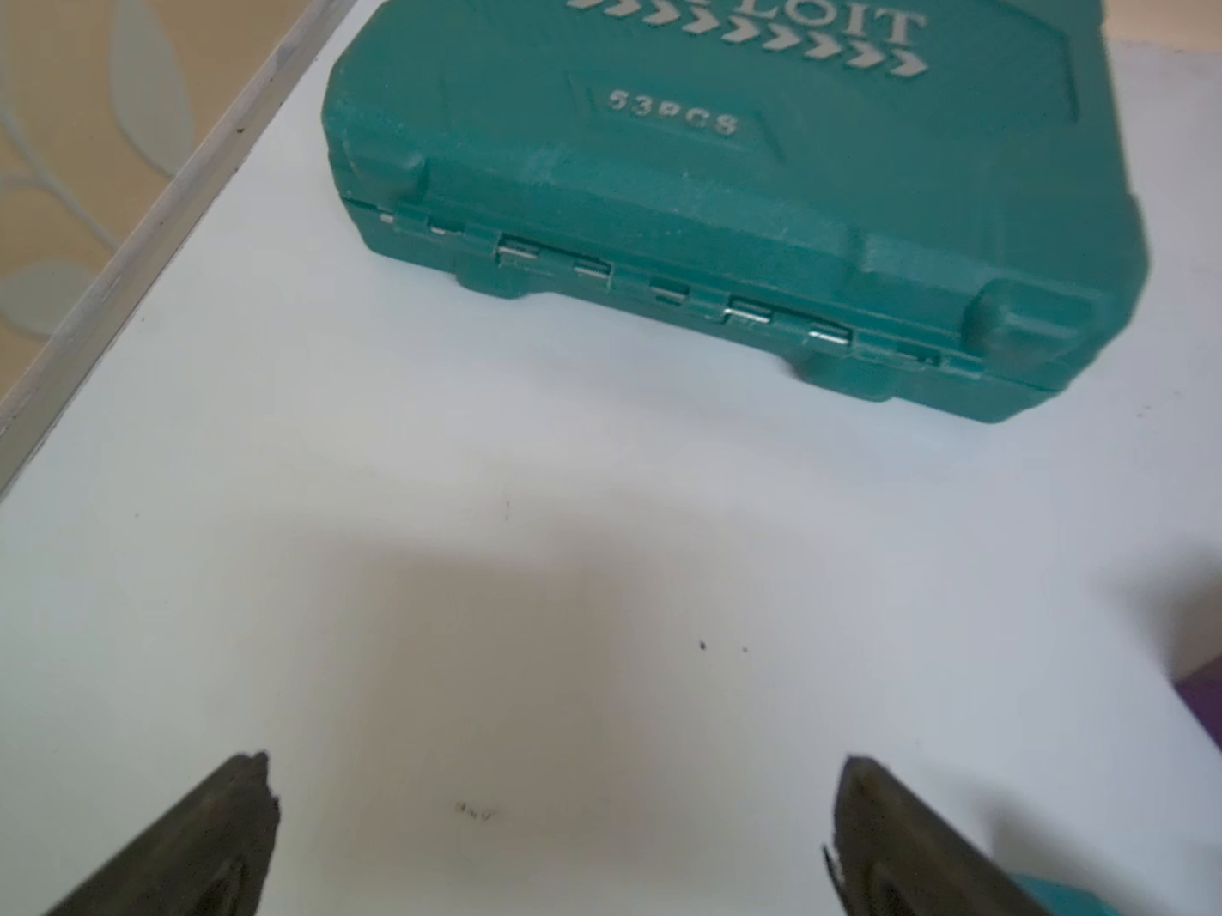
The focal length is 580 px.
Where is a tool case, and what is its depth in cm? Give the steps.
Pixel: (787, 149)
Edge pixels: (337, 184), (1127, 184)
Span in pixels = 1127 - 337 = 790 px
Real span ≈ 23.3 cm
Depth = focal length × real span / span in pixels = 580 × 23.3 / 790 = 17.1 cm
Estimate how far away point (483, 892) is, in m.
0.136
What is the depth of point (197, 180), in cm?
30.2
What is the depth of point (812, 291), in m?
0.163
